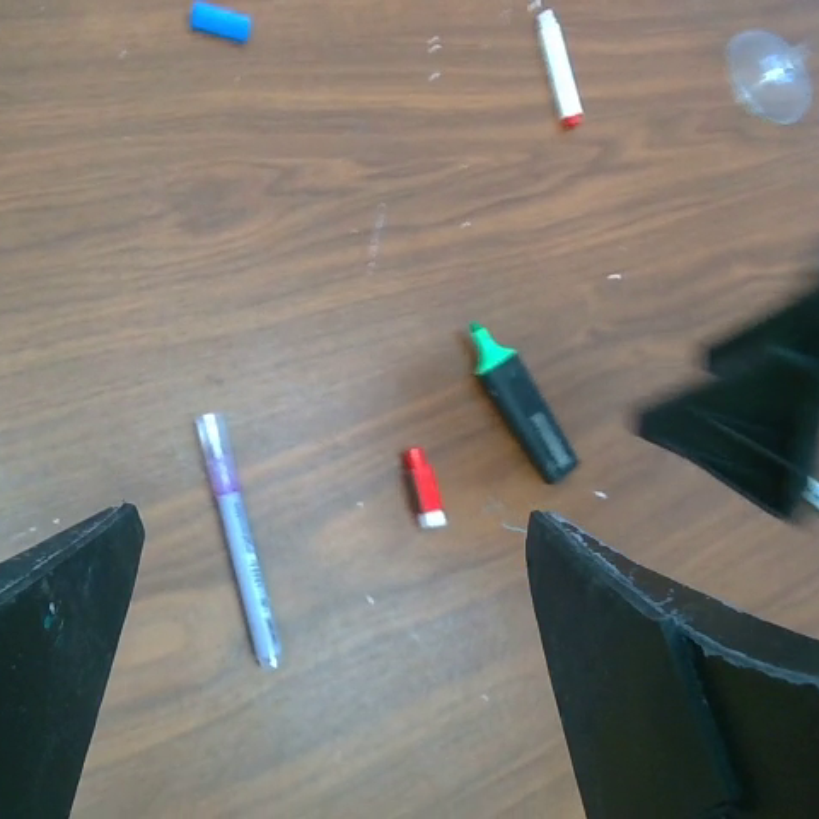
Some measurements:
How far is the purple pen at <238, 538> from the end of the gripper fingers? Reply in plain English. Answer: The purple pen at <238, 538> is 16.6 cm away.
Looking at the gripper, is the red pen cap off to its left or its right? Reply in plain English. Answer: My answer: right.
How far to the side of the end effector does the white pen at <558, 43> lie? Reply in plain English. Answer: 13.8 cm right or so.
The white pen at <558, 43> — how far ahead of the fingertips along the approach axis? Reply in plain English. Answer: It's 39.3 cm.
